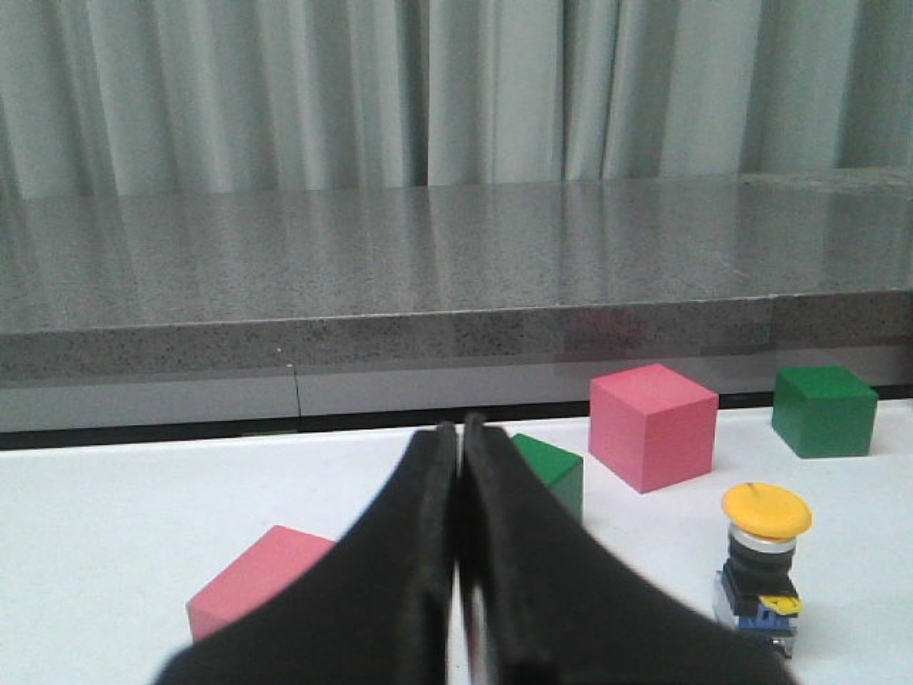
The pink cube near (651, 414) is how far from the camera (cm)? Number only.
44.2
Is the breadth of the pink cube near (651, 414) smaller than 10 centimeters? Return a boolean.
True
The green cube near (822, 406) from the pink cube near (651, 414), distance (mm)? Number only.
129
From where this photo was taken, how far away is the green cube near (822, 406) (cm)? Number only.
47.8
